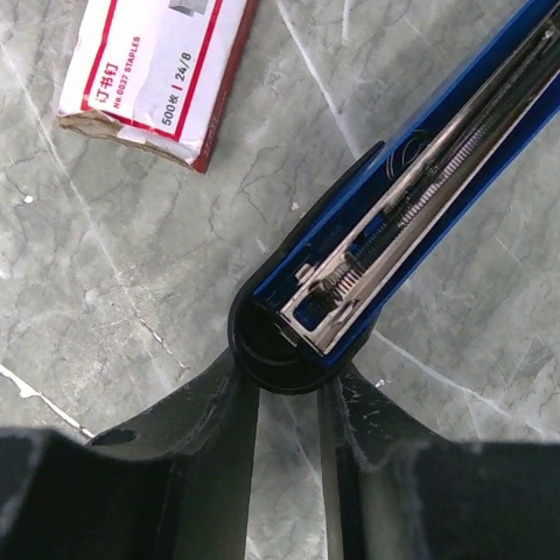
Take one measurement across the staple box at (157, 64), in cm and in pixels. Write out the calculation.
True size ~ 4.0 cm
Edges: (77, 39), (231, 87)
Size in pixels = sqrt((231 - 77)**2 + (87 - 39)**2) = 161 px
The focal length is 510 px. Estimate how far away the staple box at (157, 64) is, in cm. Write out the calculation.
Distance = focal length * true size / size in pixels = 510 * 4.0 / 161 = 12.7 cm
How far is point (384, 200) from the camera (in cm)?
12.6
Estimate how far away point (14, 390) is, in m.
0.146
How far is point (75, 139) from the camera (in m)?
0.141
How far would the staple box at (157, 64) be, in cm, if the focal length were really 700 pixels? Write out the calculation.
Distance = focal length * true size / size in pixels = 700 * 4.0 / 161 = 17.4 cm
